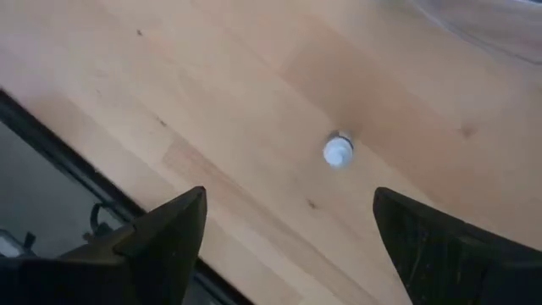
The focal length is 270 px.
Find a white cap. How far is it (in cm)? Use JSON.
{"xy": [337, 149], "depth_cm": 16.3}
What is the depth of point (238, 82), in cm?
21.1
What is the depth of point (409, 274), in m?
0.083
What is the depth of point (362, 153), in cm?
20.1
